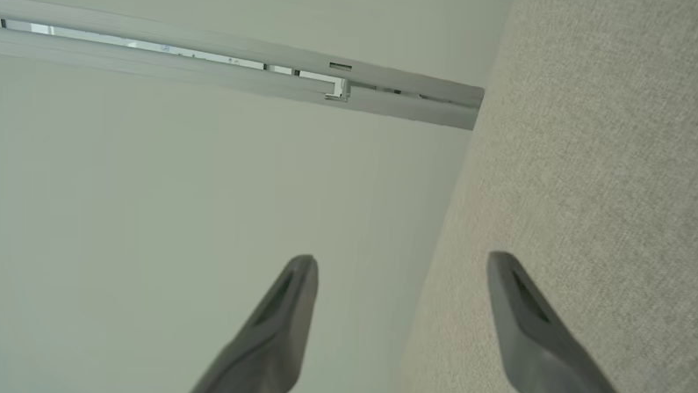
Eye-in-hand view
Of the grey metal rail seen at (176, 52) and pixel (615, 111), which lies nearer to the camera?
pixel (615, 111)
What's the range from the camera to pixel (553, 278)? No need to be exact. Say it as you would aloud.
twenty-two centimetres
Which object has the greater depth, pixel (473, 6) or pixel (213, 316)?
pixel (213, 316)
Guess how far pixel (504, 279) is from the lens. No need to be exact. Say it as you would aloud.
nine centimetres
